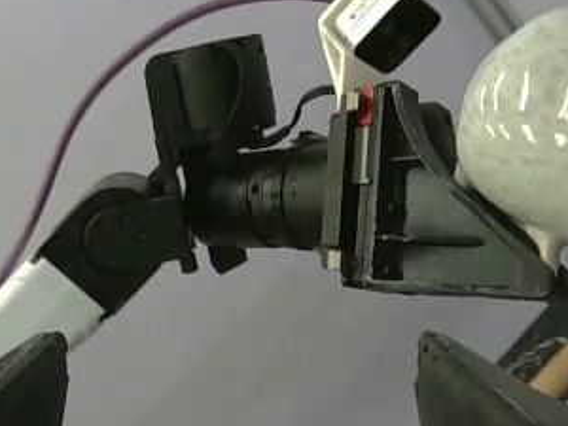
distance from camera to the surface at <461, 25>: 93.9 cm
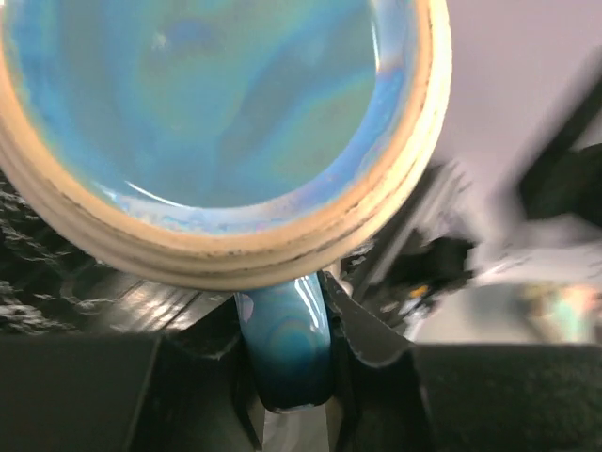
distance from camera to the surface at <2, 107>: 7.3 cm
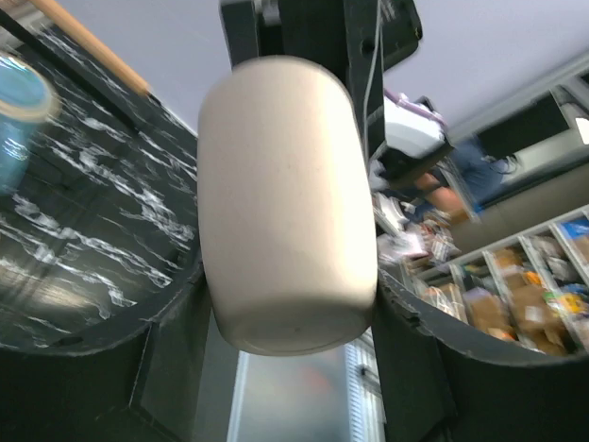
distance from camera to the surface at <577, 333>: 285.8 cm
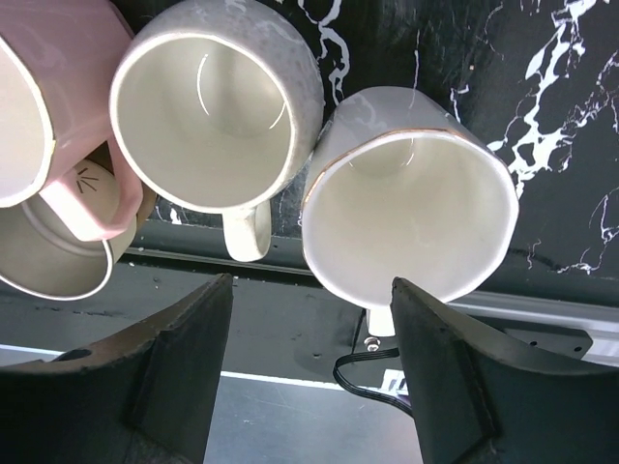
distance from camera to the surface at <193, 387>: 10.2 cm
